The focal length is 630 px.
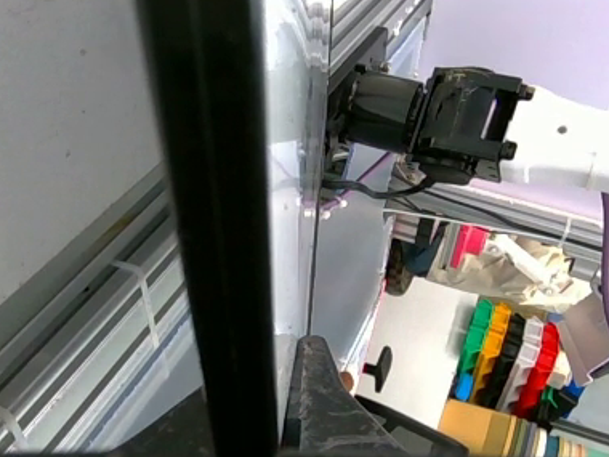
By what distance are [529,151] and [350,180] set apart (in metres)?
0.204

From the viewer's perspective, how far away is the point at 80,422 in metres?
0.306

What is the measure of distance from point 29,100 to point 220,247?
197 mm

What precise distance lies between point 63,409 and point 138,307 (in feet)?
0.215

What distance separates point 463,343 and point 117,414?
286.3 cm

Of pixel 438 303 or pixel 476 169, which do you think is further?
pixel 438 303

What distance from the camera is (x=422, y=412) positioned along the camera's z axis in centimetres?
289.0

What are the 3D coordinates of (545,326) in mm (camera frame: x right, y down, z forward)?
(1153, 467, 2972)

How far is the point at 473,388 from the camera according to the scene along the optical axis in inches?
118.78

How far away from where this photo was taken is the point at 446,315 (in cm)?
307.2

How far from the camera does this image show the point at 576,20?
2.368ft

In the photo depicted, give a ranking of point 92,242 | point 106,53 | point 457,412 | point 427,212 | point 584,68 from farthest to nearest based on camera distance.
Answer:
point 457,412, point 427,212, point 584,68, point 92,242, point 106,53

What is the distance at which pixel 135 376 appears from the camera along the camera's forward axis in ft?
1.134

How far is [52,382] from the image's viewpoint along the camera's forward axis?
0.906 ft

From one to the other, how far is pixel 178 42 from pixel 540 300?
1.932 m

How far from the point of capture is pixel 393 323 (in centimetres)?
307.6

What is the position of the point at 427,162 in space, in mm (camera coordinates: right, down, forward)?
(98, -52, 510)

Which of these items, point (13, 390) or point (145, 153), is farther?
point (145, 153)

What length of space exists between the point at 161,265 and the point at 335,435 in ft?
0.890

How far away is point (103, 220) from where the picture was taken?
28.3 cm

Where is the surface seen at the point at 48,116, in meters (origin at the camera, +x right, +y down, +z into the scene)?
(-0.092, -0.040, 0.229)

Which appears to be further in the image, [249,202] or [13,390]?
[13,390]

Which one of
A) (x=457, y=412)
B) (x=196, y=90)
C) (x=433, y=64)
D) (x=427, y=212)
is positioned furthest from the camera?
(x=457, y=412)
